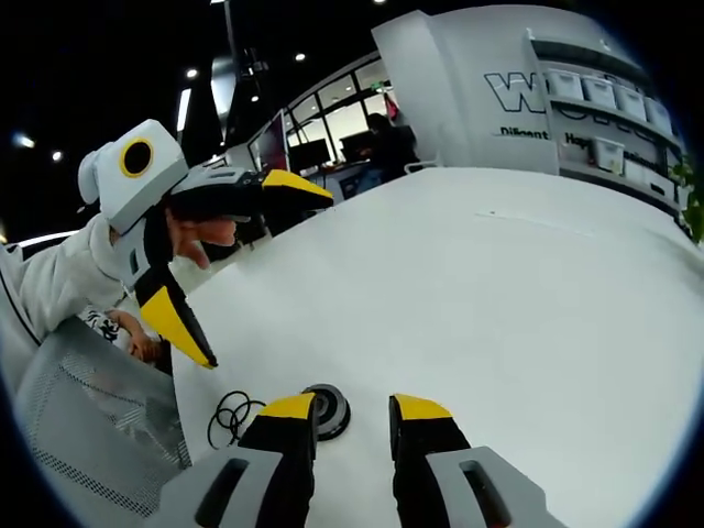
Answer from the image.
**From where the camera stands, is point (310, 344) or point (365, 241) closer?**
Point (310, 344).

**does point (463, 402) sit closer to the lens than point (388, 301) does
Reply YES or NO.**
YES.

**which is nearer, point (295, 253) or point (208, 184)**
Point (208, 184).

